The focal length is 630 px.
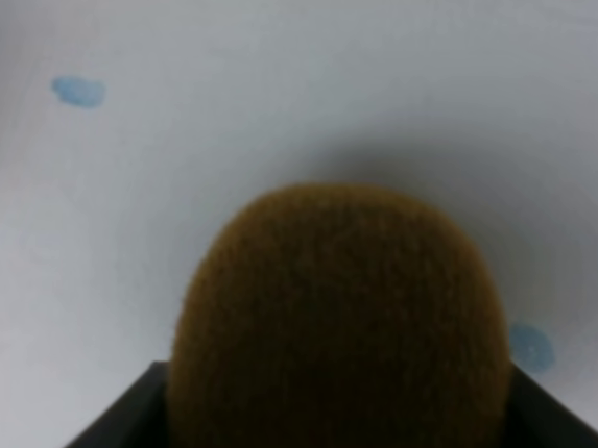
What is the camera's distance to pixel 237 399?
3.58 inches

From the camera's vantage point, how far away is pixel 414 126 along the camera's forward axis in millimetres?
119

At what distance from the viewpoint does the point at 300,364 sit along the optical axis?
9.0 cm

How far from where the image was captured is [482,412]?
9.2 centimetres

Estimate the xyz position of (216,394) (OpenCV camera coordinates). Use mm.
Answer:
(-12, 25, 92)

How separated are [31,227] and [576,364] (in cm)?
11.5

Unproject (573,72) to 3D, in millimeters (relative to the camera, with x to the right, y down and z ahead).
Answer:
(50, -27, 114)

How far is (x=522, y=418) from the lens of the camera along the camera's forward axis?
92 mm

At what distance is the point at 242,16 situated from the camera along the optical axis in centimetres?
11.6

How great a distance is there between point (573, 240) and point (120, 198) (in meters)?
0.090

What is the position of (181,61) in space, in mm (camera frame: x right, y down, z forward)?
(-22, -30, 119)

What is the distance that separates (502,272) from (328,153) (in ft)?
0.137

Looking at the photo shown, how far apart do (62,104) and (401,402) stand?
0.085 m

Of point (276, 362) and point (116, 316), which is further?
point (116, 316)

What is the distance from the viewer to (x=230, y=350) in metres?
0.093

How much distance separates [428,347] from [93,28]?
84 millimetres

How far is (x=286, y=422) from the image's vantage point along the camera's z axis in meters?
0.089

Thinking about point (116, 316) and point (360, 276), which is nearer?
point (360, 276)

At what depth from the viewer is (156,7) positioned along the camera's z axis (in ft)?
0.384

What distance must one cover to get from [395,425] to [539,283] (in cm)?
5.3

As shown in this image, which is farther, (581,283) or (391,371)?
(581,283)
